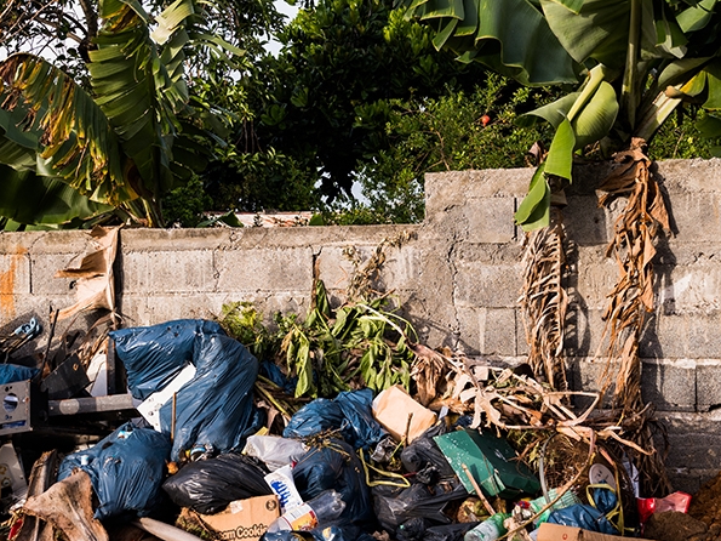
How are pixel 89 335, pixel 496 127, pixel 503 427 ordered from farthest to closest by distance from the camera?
pixel 496 127 > pixel 89 335 > pixel 503 427

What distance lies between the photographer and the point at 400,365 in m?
5.58

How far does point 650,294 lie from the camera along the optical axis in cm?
522

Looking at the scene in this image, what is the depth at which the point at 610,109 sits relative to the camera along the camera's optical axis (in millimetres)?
5269

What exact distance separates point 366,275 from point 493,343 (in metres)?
0.80

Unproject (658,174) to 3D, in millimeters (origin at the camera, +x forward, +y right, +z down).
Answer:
(5212, 1506, -489)

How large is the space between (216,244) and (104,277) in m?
0.74

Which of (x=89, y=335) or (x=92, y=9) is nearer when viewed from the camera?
(x=89, y=335)

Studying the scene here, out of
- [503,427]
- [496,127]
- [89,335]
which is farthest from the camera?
[496,127]

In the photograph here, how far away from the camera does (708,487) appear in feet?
16.8

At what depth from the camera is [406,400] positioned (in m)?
5.24

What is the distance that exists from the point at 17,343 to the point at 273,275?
66.9 inches

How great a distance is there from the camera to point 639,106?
18.0ft

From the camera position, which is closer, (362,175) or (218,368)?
(218,368)

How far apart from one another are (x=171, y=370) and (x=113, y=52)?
1.80 meters

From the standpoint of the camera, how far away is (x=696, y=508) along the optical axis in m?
4.95

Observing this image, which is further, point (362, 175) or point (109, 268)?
point (362, 175)

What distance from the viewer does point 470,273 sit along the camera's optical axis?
557cm

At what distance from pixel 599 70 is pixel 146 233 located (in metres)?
2.81

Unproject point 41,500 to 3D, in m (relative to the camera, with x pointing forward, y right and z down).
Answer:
(4.82, -1.49, 1.07)

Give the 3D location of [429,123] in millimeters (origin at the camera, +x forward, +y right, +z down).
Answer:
(8281, 558, -1193)

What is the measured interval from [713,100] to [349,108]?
18.4ft

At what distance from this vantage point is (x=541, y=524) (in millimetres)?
4468
